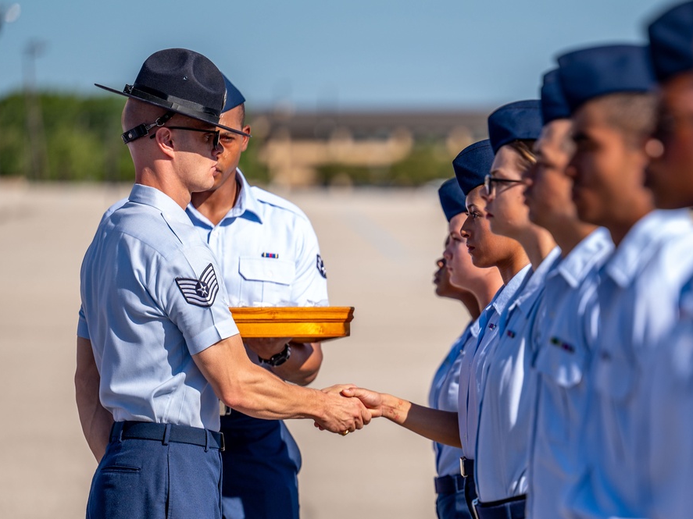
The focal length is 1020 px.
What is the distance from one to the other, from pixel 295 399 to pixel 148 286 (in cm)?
71

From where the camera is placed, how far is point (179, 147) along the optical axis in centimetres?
353

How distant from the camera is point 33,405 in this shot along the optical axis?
454 inches

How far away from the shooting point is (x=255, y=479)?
4.34 meters

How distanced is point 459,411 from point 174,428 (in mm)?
953

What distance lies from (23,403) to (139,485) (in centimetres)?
894

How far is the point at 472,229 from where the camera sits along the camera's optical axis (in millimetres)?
3479

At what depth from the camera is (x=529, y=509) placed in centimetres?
237

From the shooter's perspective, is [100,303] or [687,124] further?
[100,303]

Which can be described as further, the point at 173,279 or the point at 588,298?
the point at 173,279

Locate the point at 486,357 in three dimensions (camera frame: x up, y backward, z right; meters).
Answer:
(-0.29, -3.06, 0.42)

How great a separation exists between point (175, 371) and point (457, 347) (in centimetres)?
134

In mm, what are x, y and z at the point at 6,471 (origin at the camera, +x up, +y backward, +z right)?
(-1823, -8741, -2916)

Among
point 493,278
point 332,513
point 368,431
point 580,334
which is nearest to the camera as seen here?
point 580,334

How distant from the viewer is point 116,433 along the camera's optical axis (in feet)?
11.1

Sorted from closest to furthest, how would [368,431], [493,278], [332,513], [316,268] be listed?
[493,278], [316,268], [332,513], [368,431]

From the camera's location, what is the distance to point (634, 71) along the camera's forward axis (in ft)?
6.91

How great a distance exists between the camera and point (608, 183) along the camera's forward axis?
2.06 meters

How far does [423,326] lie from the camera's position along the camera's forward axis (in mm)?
17575

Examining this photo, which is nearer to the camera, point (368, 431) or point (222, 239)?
point (222, 239)

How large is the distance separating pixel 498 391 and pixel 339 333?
4.15 ft

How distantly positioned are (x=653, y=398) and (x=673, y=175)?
404 mm

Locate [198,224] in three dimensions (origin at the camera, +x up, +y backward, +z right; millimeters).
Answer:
(160, -4642, -677)
